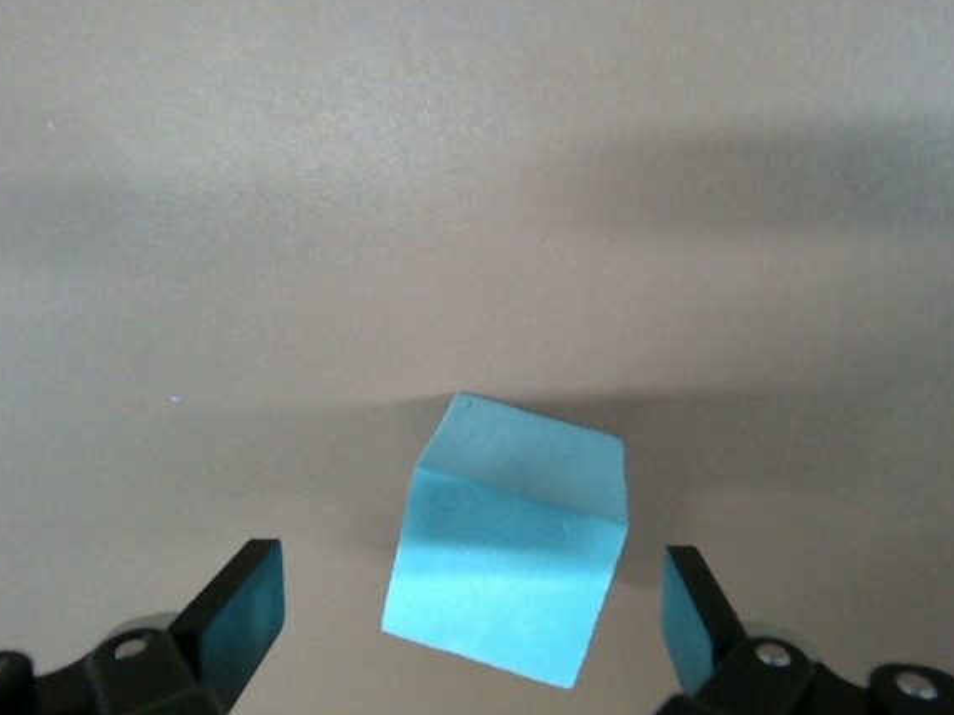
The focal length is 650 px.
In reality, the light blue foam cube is 6.1 cm wide.
